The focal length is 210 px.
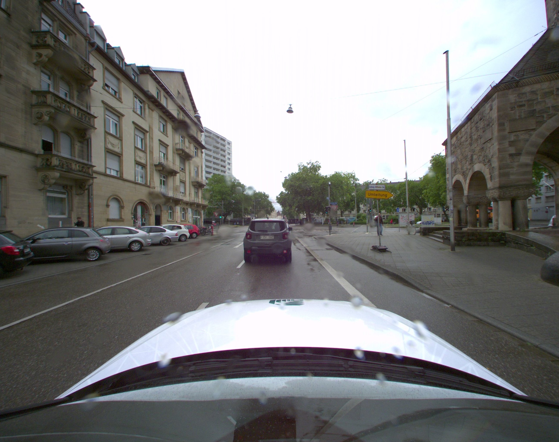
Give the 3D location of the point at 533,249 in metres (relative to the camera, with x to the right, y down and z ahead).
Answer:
(8.12, 0.95, 6.78)

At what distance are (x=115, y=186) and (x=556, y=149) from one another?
31.0 metres

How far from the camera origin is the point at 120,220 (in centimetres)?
1870

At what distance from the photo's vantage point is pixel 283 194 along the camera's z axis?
70.8 metres

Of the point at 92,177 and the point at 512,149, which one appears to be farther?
the point at 92,177

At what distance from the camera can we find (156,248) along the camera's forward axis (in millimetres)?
14163

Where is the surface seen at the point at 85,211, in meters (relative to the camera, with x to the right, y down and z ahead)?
(-14.69, -0.59, 15.55)

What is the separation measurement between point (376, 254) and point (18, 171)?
19.2 meters

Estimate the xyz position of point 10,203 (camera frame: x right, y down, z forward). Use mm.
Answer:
(-14710, -844, 11257)

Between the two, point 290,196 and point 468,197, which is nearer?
point 468,197

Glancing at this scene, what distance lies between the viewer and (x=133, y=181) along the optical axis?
20.8 meters

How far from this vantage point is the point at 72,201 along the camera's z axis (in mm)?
14487

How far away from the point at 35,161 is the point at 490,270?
21.8 metres

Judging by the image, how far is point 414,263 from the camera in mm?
6511

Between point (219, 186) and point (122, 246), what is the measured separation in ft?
233

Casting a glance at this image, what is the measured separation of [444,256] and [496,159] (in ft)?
18.0

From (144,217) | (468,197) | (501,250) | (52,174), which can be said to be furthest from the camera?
(144,217)

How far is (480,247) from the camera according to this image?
28.2ft

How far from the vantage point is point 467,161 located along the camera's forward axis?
11.8m

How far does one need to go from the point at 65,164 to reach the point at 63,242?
7.62 meters

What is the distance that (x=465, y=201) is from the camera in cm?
1208

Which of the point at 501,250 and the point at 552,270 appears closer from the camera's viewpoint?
the point at 552,270

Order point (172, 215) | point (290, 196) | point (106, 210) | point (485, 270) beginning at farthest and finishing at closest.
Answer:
1. point (290, 196)
2. point (172, 215)
3. point (106, 210)
4. point (485, 270)
